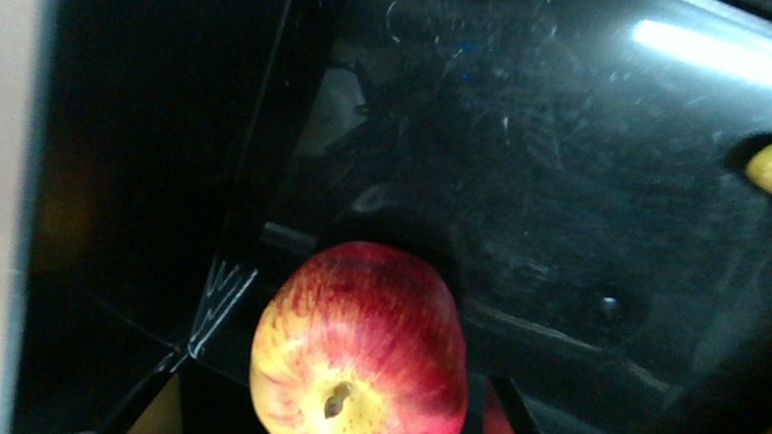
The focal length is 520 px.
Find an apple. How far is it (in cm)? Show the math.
Pixel: (358, 374)
Edges: (251, 361), (465, 361)
Size in the image = 465 - 251 = 214 px
True size ~ 6.5 cm
Depth = focal length * true size / size in the image = 520 * 6.5 / 214 = 15.8 cm
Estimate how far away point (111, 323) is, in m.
0.162
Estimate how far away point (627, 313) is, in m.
0.191
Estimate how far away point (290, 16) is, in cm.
18.0
